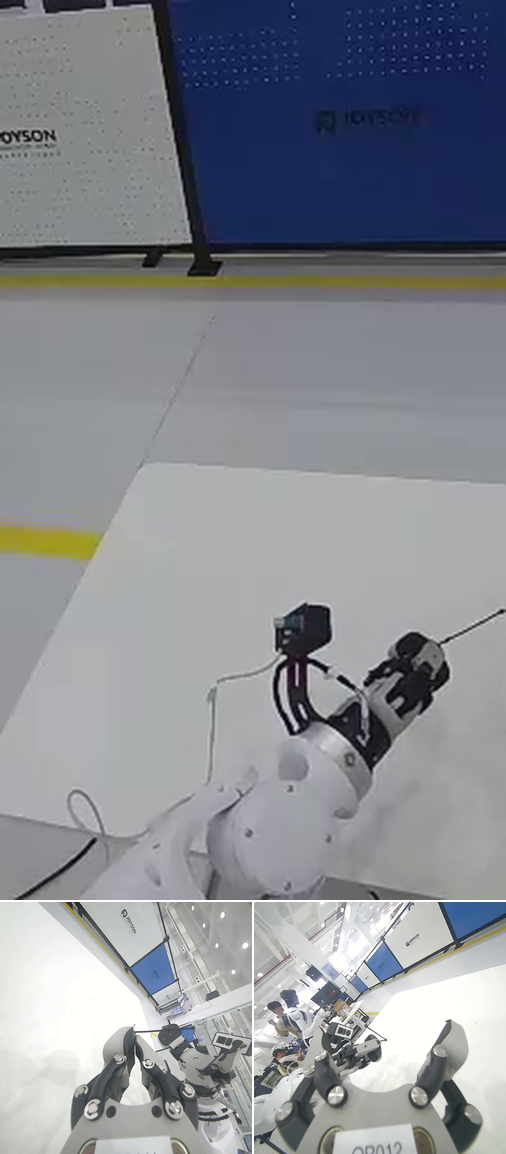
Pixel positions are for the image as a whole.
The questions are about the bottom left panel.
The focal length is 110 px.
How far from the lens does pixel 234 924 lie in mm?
2593

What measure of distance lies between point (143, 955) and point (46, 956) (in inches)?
86.78

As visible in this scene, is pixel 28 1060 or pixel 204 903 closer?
pixel 28 1060

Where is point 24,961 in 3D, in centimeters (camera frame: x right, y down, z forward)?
(-17.5, -11.6, 19.6)

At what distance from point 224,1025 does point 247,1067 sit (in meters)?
1.550

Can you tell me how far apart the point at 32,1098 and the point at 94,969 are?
1.218 feet

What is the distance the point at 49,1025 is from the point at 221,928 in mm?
4966

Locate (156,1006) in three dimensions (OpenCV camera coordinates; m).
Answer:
(1.072, -0.732, 3.632)

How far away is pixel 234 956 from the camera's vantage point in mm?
2879

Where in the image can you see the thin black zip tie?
(150,1031)

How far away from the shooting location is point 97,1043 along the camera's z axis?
279 millimetres

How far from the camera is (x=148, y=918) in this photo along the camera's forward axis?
1.534m

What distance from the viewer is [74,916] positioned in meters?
1.528

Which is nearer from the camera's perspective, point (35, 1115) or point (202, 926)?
point (35, 1115)

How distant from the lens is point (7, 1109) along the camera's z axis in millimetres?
129

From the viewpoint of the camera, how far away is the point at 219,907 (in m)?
2.795

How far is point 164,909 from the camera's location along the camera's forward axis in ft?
12.457

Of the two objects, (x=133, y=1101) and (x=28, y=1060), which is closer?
(x=28, y=1060)
